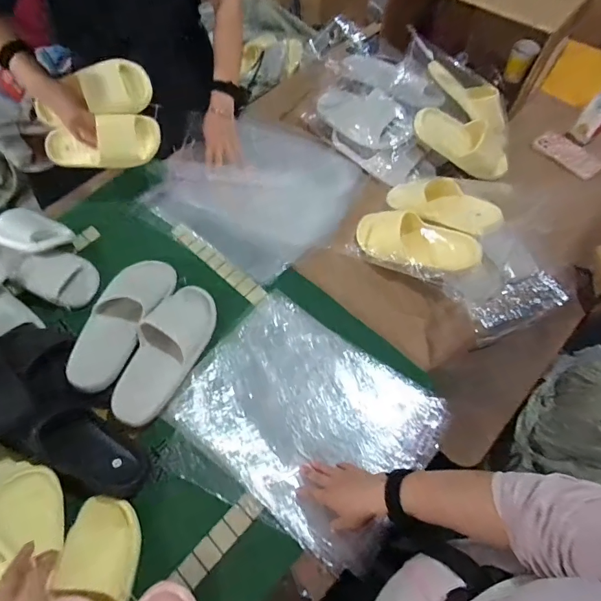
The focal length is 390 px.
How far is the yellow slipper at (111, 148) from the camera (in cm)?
84.9
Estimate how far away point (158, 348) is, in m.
0.682
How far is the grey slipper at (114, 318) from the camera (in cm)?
73.7
